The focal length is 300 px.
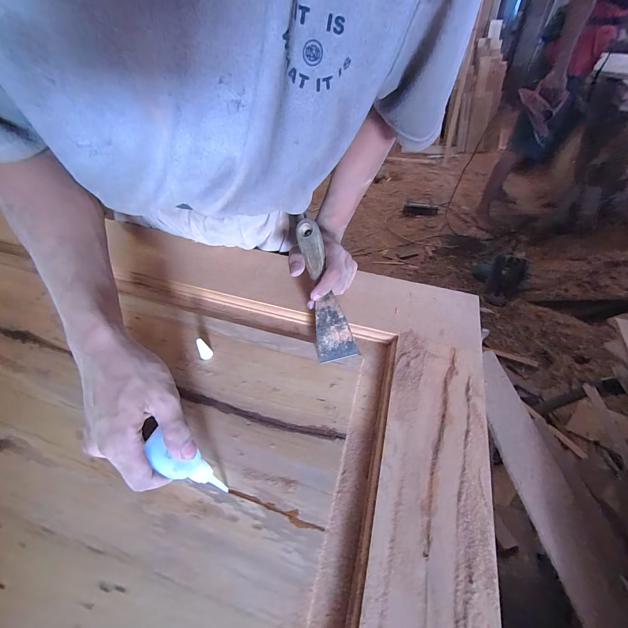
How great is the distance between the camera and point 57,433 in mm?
310

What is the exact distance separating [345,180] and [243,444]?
1.217ft

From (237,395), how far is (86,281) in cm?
18.3

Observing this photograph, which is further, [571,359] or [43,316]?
[571,359]

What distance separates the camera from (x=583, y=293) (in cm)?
132.0

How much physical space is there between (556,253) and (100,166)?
203.7 cm

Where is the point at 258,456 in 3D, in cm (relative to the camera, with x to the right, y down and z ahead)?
(-5.6, 14.3, 29.7)

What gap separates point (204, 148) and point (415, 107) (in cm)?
20.7

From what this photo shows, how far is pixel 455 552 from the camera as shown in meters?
0.246

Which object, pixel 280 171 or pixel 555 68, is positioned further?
pixel 555 68

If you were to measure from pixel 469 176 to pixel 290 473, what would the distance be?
2.591 metres

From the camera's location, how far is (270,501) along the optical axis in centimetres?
27.3

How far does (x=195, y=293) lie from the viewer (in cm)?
42.7

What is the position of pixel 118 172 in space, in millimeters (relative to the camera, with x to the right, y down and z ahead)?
(-183, -133, 278)

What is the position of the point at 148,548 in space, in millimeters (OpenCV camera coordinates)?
(-142, 201, 254)

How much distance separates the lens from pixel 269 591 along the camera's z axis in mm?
234

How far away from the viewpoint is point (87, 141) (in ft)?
0.793

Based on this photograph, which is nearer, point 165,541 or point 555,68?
point 165,541

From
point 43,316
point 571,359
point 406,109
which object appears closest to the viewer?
point 406,109

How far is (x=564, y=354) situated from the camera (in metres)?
1.205

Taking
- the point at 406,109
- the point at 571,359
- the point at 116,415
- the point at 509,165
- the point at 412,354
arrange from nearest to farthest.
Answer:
the point at 116,415, the point at 406,109, the point at 412,354, the point at 571,359, the point at 509,165

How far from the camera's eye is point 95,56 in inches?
7.71

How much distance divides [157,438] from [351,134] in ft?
1.046
